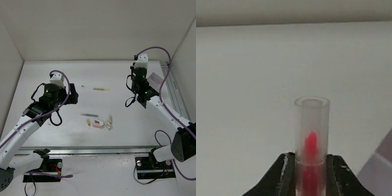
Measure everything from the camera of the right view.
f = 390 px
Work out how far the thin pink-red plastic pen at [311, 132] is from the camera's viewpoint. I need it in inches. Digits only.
5.7

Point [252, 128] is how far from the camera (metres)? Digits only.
0.467

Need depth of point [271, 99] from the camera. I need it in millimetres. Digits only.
495

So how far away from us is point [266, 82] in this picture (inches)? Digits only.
20.0

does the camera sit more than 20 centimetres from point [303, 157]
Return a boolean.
false

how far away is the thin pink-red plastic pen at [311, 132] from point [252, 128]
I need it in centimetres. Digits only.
32.7

